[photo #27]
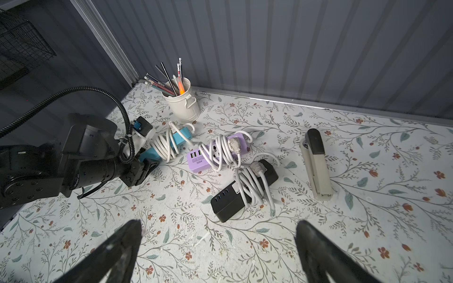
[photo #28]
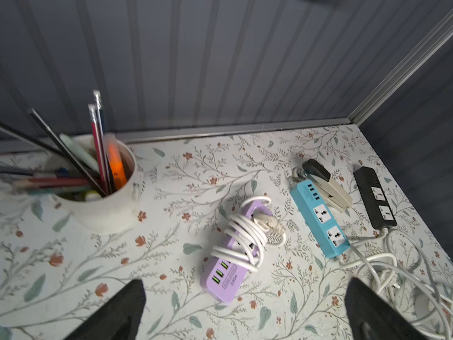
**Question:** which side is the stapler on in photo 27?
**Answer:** right

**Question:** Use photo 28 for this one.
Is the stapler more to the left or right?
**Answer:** right

